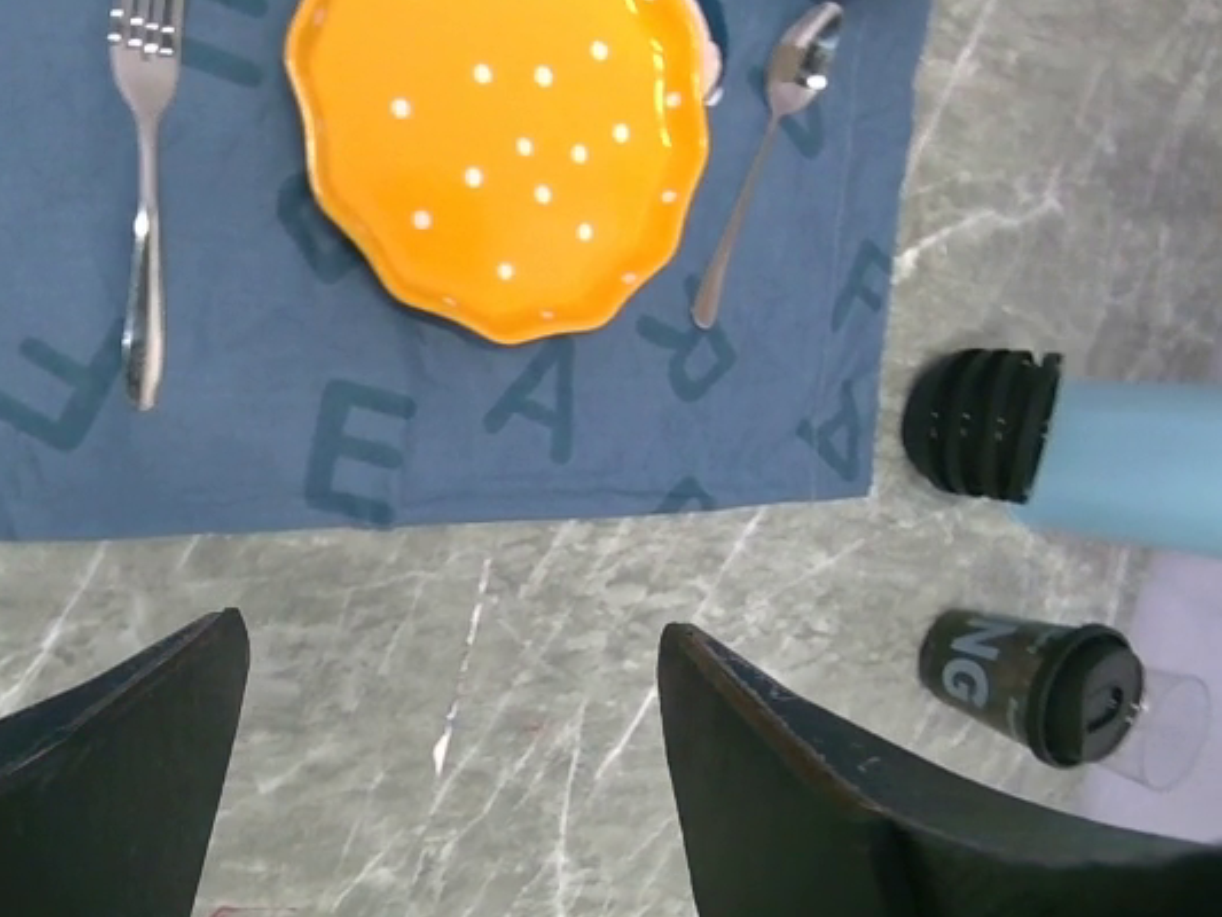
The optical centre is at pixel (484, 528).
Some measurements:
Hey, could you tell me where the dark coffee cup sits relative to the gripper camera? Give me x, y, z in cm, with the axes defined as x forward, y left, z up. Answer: [52.1, -31.8, -9.1]
